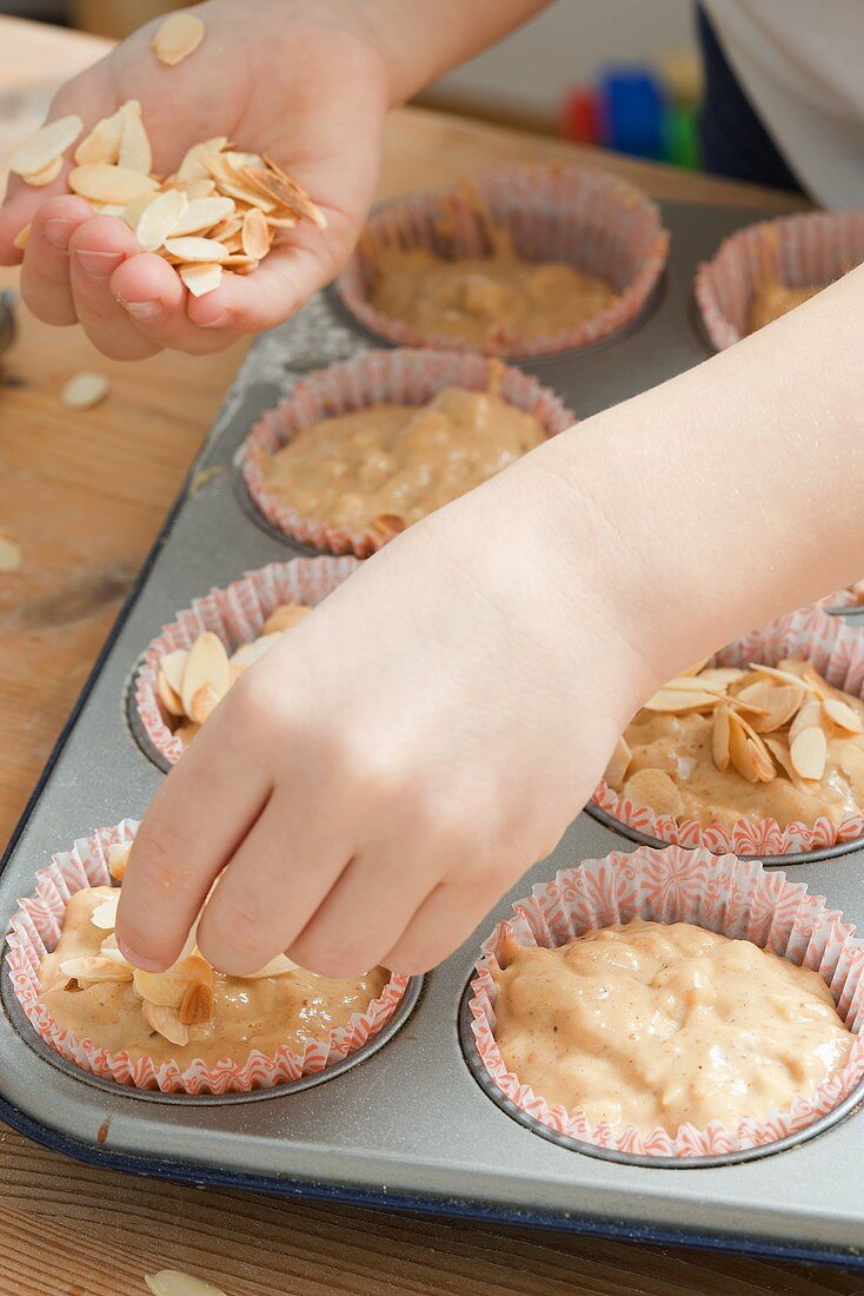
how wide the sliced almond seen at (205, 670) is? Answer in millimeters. 9mm
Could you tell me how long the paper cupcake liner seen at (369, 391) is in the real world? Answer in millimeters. 67mm
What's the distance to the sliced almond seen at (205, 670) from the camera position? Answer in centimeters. 46.8cm
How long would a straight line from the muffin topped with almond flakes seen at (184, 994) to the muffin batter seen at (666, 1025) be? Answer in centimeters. 8.3cm
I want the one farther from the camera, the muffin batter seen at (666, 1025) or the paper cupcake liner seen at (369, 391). The paper cupcake liner
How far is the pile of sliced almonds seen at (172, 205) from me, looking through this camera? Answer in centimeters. 47.6cm
